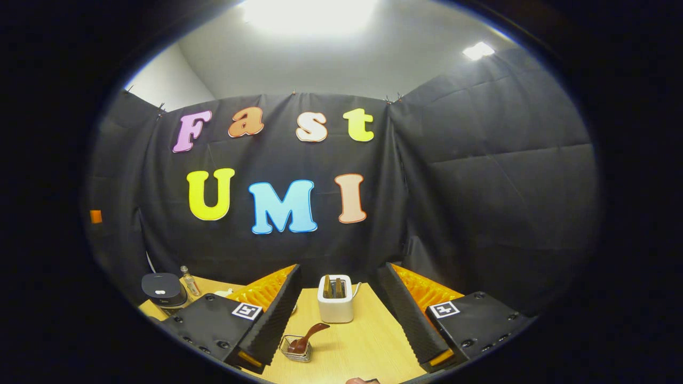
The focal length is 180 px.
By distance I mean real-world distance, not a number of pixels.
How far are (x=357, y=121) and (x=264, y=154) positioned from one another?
0.700m

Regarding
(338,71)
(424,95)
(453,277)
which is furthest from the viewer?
(338,71)

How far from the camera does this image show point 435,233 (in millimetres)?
805

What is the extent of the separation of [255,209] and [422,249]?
0.977 m

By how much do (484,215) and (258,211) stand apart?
42.80 inches

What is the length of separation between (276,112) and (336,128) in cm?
43.4

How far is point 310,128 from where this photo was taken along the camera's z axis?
3.304ft

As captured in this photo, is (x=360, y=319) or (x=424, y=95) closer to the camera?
(x=360, y=319)

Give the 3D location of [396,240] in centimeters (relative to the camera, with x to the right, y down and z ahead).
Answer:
(34.6, 31.7, 100.4)

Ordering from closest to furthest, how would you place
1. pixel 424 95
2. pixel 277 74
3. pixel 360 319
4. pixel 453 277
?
pixel 360 319, pixel 453 277, pixel 424 95, pixel 277 74

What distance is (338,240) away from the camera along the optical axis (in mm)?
965

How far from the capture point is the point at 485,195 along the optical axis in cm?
51.9

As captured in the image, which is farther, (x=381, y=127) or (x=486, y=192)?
(x=381, y=127)

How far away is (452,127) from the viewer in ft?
2.166

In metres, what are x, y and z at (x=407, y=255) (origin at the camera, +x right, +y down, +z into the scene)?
(0.409, 0.420, 0.943)

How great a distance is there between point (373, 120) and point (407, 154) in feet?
1.403

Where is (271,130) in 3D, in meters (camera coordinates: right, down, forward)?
(-0.429, -0.457, 0.922)

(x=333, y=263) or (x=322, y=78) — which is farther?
(x=322, y=78)

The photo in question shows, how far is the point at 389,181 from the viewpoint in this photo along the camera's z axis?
1084 mm

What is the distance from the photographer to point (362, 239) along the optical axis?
3.335 feet

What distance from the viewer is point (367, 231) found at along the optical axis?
1037 millimetres

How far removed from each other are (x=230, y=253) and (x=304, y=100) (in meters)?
1.230

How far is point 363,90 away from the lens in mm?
1242
